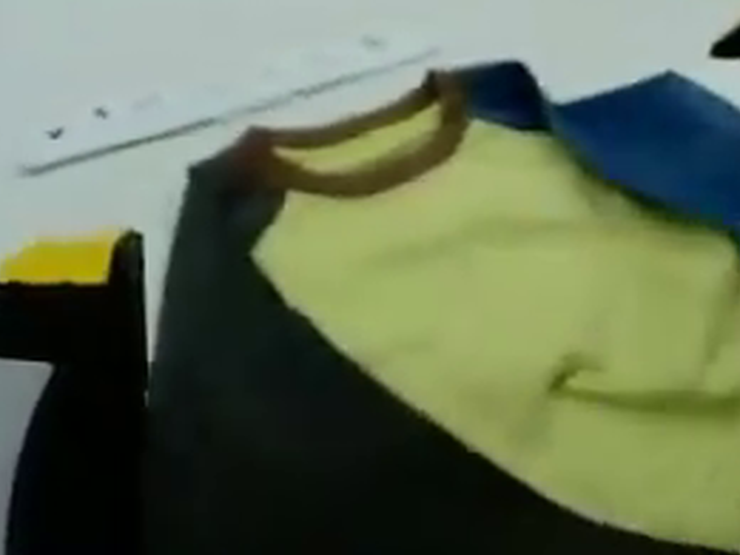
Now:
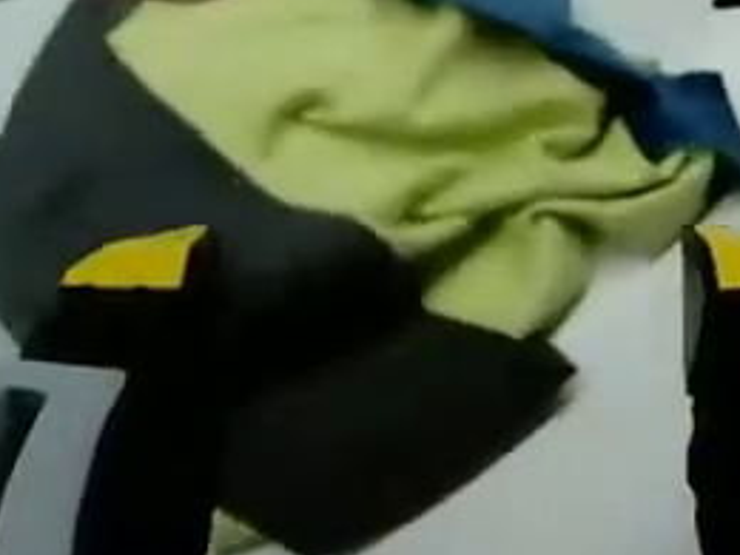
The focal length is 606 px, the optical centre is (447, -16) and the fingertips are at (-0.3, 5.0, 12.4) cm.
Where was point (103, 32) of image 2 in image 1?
[246, 245]
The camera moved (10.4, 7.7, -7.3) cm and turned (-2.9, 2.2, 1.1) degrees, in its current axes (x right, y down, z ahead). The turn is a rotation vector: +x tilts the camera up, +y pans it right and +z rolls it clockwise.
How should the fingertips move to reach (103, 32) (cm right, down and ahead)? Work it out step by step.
Same point in image 1: (246, 245)
Lens distortion: too large to triangulate
Depth by eye ~ 30.9 cm
Right of the camera ~ -19.8 cm
Down from the camera ~ 2.8 cm
Offset = (right, down, depth) - fingertips = (-19.8, 2.8, 30.9) - (-0.3, 5.0, 12.4) = (-19.5, -2.2, 18.5) cm
Between the fingers? no
